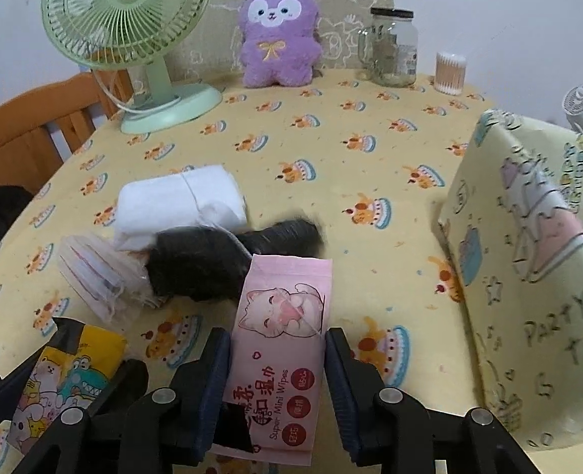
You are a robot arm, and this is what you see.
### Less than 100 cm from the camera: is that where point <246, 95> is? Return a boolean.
True

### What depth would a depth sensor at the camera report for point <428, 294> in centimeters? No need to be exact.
Estimated at 17 cm.

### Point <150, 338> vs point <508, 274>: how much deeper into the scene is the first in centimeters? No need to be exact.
By about 5 cm.

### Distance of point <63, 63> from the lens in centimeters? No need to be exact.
49 cm from the camera.

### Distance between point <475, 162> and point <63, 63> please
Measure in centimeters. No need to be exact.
81 cm

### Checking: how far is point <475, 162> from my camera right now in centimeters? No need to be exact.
Looks like 14 cm.

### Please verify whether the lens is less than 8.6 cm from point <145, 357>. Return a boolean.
False

